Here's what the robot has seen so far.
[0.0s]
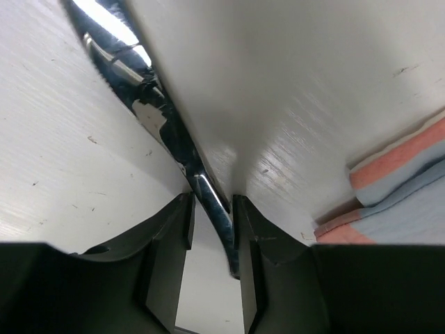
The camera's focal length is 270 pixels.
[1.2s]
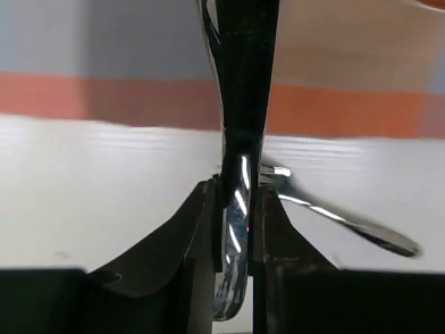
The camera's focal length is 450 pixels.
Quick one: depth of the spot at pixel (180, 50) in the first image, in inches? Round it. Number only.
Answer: 4
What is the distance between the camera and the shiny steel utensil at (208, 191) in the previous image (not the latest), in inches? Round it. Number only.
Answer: 6
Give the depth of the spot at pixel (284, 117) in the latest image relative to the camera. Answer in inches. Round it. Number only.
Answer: 10
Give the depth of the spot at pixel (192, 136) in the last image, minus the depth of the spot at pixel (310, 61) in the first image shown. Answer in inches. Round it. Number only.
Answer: 7
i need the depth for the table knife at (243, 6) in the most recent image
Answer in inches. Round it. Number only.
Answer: 4
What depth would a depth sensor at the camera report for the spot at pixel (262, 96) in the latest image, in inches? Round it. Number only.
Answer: 5
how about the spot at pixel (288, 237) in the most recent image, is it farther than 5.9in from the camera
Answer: No
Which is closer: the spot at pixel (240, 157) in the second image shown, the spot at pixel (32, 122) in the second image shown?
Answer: spot at pixel (240, 157) in the second image shown
